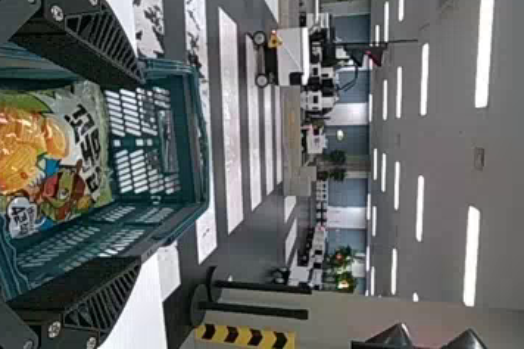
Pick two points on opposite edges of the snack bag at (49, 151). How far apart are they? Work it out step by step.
Real size ≈ 14.5 cm
Edges: (46, 92), (54, 226)
Size in the image = √((54 − 46)² + (226 − 92)²) = 134 px
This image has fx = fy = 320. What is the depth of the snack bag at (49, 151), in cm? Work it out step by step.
Depth = focal length × real size ÷ size in the image = 320 × 14.5 ÷ 134 = 34.6 cm
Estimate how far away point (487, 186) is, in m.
3.404
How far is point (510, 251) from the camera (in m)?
2.950
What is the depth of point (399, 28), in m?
7.778
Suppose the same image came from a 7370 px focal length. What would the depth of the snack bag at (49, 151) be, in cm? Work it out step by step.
Depth = focal length × real size ÷ size in the image = 7370 × 14.5 ÷ 134 = 797.5 cm
